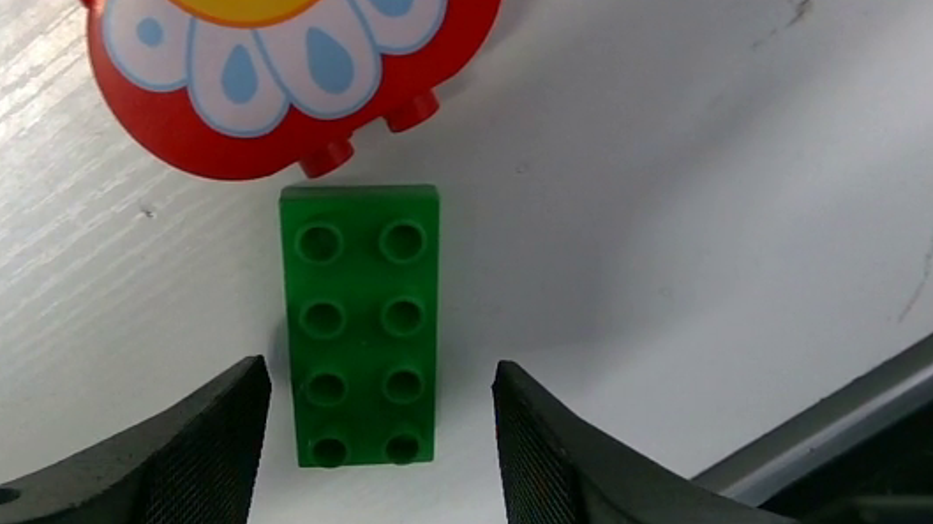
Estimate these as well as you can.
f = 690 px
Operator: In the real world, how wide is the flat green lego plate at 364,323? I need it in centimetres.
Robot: 3.0 centimeters.
